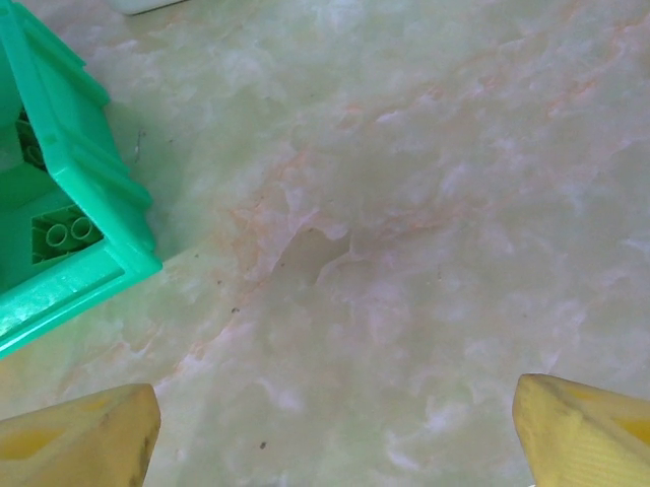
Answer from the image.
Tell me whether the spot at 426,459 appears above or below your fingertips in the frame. below
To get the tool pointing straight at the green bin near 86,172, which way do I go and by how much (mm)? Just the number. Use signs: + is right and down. [-115, -25]
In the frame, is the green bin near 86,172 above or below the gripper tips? above
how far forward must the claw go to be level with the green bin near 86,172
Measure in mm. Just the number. 112
